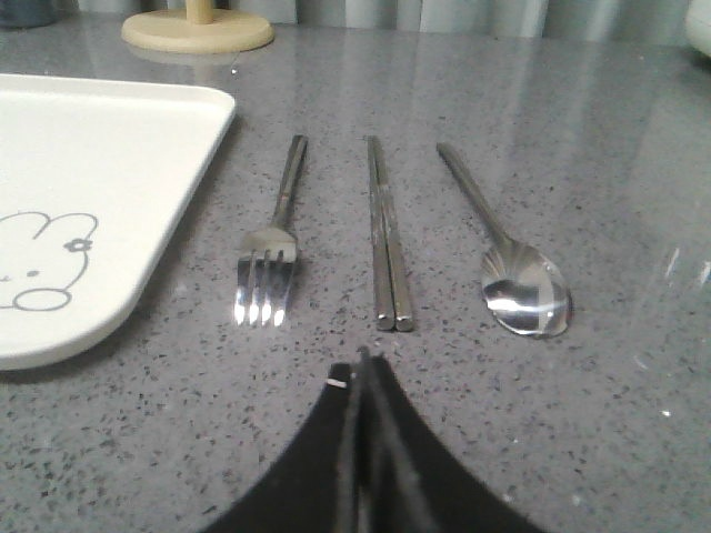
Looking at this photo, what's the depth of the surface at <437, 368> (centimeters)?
19.6cm
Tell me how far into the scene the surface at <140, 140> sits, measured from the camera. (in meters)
0.339m
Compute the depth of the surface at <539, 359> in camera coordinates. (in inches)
8.0in
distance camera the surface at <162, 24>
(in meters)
0.546m
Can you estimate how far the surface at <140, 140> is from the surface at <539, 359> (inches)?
10.4in
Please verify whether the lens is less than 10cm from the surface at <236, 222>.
no
